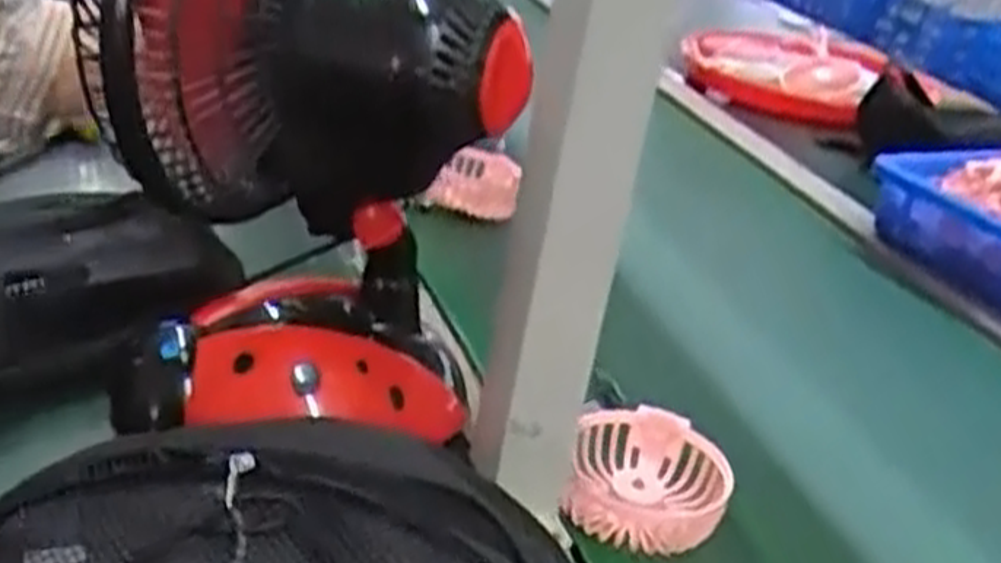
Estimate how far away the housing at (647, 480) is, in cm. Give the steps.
Edge pixels: (566, 485), (734, 485)
Physical size: about 8.9 cm
Size in pixels = 734 - 566 = 168 px
Focal length: about 1160 px
Distance = focal length * physical size / size in pixels = 1160 * 8.9 / 168 = 61.5 cm
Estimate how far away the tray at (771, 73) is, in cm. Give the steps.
Edge pixels: (679, 45), (870, 88)
Physical size: about 22.7 cm
Size in pixels = sqrt((870 - 679)^2 + (88 - 45)^2) = 196 px
Distance = focal length * physical size / size in pixels = 1160 * 22.7 / 196 = 134.3 cm
